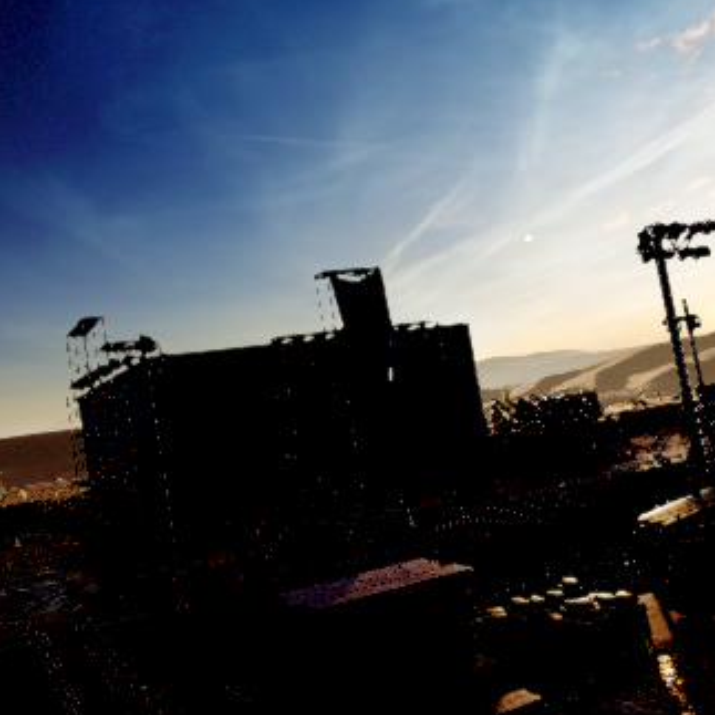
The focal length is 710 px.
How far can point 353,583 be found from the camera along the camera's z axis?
54.2ft

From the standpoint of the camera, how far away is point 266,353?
45.2m

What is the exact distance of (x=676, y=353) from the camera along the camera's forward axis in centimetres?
2474

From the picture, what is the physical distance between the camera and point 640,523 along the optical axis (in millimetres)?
19868

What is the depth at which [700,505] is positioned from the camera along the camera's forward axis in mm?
19181
